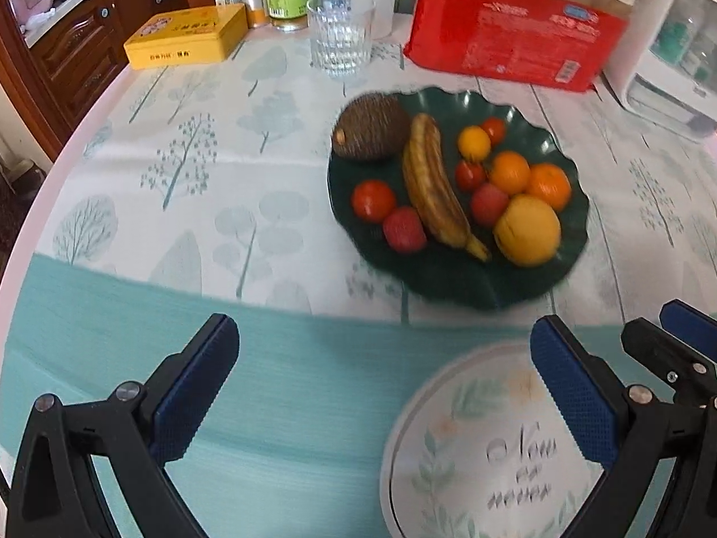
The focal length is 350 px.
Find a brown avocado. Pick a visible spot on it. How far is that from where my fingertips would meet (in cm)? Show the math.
Where the fingertips would meet: pixel (379, 309), depth ~ 13.1 cm
Brown avocado: pixel (371, 130), depth ~ 26.9 cm
Forward = object depth - fingertip depth = 26.9 - 13.1 = 13.8 cm
Right of the fingertips ~ -0.7 cm
Down from the fingertips ~ -10.5 cm
Total distance = sqrt(forward**2 + right**2 + down**2) = sqrt(13.8**2 + (-0.7)**2 + (-10.5)**2) = 17.4 cm
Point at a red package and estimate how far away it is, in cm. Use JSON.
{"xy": [551, 32], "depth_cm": 34.4}
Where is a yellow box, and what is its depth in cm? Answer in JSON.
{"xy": [191, 35], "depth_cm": 37.5}
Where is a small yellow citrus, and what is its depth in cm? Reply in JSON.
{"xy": [529, 232], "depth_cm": 24.4}
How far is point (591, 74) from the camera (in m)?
0.398
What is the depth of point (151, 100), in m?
0.367
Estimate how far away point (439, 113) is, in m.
0.352
